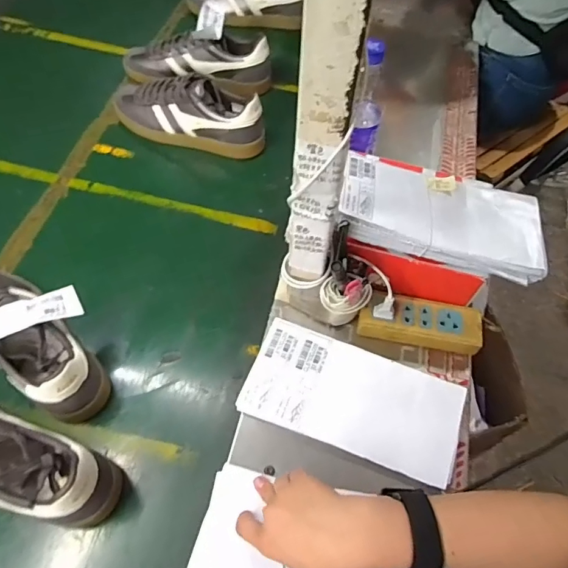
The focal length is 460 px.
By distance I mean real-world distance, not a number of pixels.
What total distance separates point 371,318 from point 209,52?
1.867ft

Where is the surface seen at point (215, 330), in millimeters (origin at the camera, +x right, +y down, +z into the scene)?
(-92, 63, 618)

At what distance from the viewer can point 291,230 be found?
18.64 inches

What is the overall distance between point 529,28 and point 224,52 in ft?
2.002

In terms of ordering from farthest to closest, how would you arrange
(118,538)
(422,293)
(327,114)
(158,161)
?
(158,161)
(422,293)
(118,538)
(327,114)

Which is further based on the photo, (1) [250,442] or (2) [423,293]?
(2) [423,293]

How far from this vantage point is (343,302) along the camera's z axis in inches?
20.98

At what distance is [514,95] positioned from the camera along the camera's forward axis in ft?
3.123

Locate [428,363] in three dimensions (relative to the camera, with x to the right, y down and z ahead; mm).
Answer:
(185, 102, 572)

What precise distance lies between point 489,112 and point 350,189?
65.5 cm

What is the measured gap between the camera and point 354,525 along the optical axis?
1.155 feet

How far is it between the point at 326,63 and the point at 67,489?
0.424 metres

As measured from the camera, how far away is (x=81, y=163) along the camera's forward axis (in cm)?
76.7

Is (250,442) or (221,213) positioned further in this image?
(221,213)

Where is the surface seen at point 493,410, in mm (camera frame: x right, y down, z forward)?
(410, 247, 870)

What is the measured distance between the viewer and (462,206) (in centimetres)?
55.0

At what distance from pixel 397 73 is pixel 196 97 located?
725 millimetres

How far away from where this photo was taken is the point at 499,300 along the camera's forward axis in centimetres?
140.0

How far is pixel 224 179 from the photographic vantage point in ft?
2.656

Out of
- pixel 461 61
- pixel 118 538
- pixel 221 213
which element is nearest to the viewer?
pixel 118 538

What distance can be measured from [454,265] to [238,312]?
28.8 centimetres

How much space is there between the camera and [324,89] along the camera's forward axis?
1.081 feet

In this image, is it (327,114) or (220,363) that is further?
(220,363)
